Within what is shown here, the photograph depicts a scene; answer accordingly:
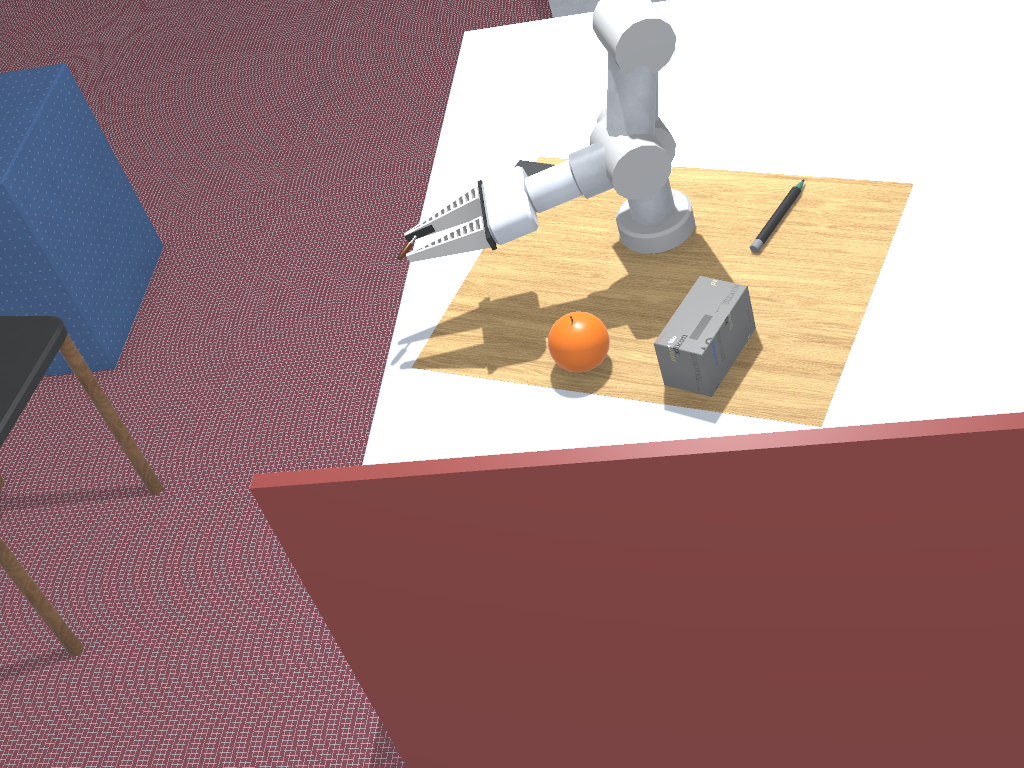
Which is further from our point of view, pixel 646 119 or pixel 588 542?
pixel 646 119

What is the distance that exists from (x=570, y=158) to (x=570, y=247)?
0.215 meters

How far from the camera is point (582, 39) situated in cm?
246.8

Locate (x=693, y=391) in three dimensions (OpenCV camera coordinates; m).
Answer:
(0.218, 0.009, 1.872)

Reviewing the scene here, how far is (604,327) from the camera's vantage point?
1920 millimetres

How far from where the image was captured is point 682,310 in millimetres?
1871

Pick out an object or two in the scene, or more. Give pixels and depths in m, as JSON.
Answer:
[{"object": "box", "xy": [705, 336], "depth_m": 1.831}]

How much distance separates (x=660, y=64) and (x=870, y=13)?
0.591 m

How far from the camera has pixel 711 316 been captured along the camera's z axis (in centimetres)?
185.2

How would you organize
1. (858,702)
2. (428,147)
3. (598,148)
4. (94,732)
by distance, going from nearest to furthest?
(858,702)
(598,148)
(94,732)
(428,147)

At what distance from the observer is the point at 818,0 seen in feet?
7.810

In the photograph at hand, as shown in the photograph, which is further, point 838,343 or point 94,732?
point 94,732

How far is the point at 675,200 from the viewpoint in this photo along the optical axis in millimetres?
2078

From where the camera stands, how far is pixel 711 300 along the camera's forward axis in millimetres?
1871

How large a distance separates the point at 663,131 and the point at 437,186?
458 millimetres

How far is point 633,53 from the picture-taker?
6.102 ft

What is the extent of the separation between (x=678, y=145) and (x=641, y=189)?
12.86 inches

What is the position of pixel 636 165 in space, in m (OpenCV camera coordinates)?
(0.151, -0.265, 1.891)
